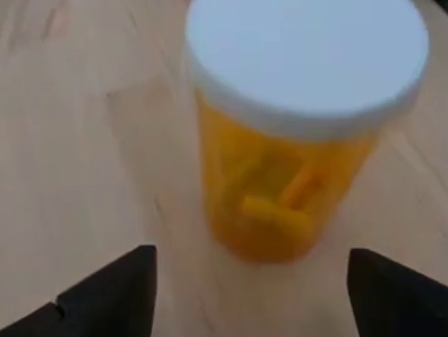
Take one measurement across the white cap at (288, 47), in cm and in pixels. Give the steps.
Real size ≈ 4.5 cm
Opposite edges: (186, 47), (428, 47)
Apparent size = 428 − 186 = 242 px
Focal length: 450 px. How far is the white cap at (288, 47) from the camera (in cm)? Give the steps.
Depth = focal length × real size ÷ apparent size = 450 × 4.5 ÷ 242 = 8.4 cm
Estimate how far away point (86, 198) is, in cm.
14.2
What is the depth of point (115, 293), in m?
0.079
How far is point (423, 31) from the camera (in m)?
0.084
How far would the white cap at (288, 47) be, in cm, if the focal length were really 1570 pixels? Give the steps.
Depth = focal length × real size ÷ apparent size = 1570 × 4.5 ÷ 242 = 29.2 cm
